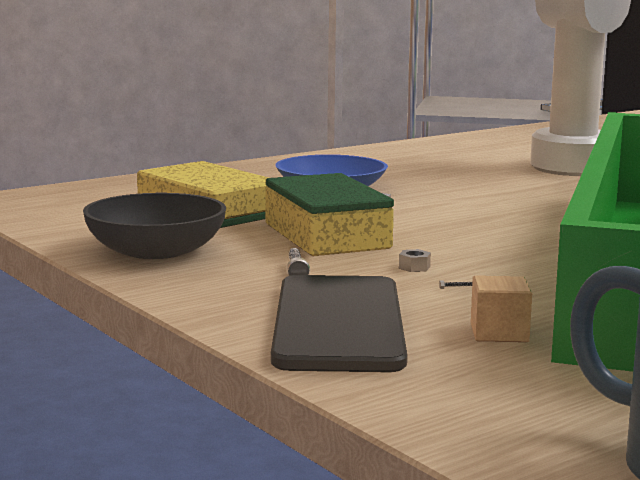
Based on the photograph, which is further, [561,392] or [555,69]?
[555,69]

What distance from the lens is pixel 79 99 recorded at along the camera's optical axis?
13.068 ft

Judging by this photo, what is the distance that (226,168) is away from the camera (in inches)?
37.22

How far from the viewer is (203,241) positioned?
0.78 m

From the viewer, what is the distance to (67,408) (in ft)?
8.26

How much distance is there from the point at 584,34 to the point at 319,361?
57.9 centimetres

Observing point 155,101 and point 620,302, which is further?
point 155,101

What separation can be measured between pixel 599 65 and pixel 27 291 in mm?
2533

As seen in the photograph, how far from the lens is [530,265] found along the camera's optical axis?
0.78 metres

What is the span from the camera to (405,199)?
0.97 meters

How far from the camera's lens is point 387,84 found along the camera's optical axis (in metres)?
3.76

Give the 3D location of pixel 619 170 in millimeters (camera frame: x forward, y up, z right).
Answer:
(953, 58, 248)

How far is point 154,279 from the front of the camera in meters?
0.74

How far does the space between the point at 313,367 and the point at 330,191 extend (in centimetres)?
26.3

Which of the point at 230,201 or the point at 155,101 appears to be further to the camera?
the point at 155,101

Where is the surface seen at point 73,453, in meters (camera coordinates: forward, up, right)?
(2.303, -0.427, -0.493)

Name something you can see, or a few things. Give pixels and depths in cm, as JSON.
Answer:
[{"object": "phone", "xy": [338, 325], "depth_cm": 63.4}, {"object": "bowl", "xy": [154, 213], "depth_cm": 84.3}]

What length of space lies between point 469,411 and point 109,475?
5.822ft
